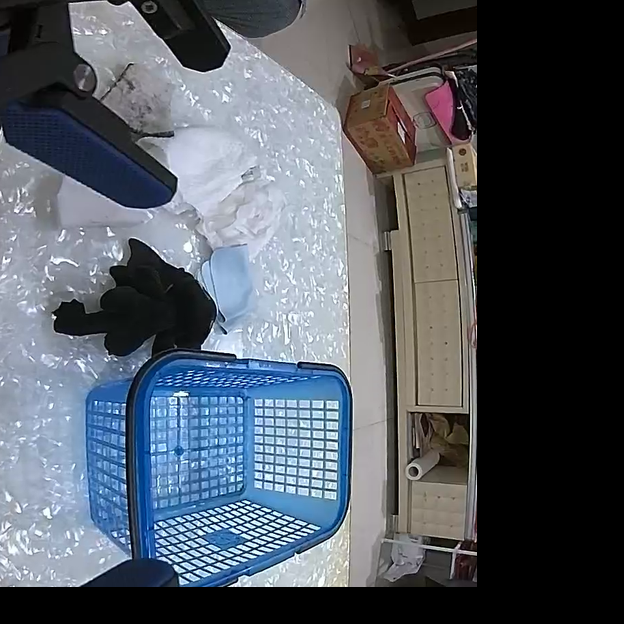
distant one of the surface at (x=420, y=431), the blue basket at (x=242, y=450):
The surface at (x=420, y=431).
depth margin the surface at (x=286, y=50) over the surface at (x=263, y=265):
952 mm.
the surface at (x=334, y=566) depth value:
582 mm.
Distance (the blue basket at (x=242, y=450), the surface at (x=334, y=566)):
329 mm.
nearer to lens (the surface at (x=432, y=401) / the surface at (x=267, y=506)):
The surface at (x=267, y=506).
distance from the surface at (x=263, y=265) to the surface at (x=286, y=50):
1376 mm.
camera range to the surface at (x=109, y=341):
347 mm.
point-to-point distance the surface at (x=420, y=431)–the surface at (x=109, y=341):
1750 mm.
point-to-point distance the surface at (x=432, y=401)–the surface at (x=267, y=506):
1430 mm.
